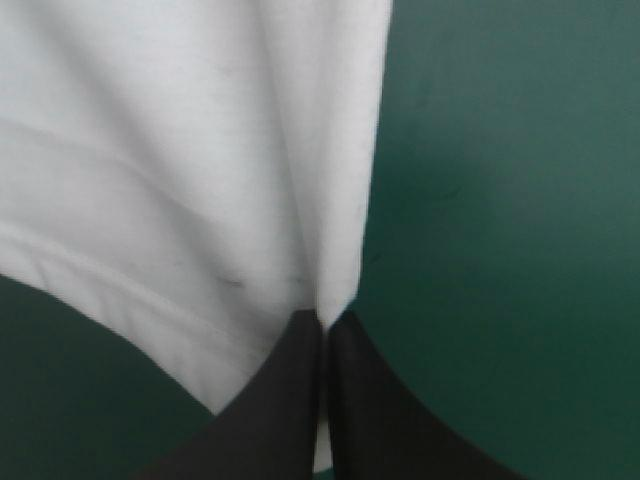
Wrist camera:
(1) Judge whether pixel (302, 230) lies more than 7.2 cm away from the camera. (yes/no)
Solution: Yes
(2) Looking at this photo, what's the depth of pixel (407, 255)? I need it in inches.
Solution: 6.3 in
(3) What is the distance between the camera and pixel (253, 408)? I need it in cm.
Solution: 7.7 cm
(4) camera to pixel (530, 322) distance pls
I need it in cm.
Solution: 16.7 cm
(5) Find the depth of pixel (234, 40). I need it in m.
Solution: 0.132 m
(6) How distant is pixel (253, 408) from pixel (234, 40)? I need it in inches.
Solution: 3.7 in
